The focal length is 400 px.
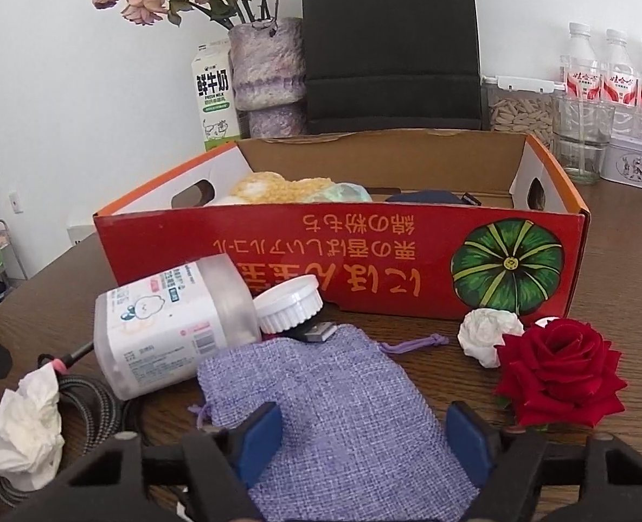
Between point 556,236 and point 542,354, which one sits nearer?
point 542,354

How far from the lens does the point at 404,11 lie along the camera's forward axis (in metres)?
0.471

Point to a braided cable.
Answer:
(92,400)

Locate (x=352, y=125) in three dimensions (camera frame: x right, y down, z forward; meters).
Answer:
(0.042, -0.201, 0.573)

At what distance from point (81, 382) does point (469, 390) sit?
207mm

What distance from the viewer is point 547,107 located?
455mm

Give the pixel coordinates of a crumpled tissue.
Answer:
(22,428)

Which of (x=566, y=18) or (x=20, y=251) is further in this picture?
(x=20, y=251)

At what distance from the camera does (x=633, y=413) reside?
0.444 feet

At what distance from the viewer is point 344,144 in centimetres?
41.8

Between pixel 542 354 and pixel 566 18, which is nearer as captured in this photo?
pixel 542 354

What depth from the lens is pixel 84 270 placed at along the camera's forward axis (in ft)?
1.248

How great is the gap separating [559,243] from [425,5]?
442 millimetres

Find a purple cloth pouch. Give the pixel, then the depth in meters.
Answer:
[342, 400], 0.146 meters

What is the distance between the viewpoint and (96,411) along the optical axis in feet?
0.628

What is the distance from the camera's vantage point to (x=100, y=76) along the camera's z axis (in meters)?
0.843

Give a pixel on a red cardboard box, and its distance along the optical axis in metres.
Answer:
[364, 260], 0.215 metres

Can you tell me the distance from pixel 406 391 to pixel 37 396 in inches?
7.56

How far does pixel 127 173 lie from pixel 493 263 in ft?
3.251

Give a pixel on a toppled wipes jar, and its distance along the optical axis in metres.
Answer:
(168, 324), 0.180 metres

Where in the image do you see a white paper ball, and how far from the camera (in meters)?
(488, 330), 0.179 meters

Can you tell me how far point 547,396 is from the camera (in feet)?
0.434

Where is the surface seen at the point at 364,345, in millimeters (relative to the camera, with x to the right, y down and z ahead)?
(19, 37, 175)
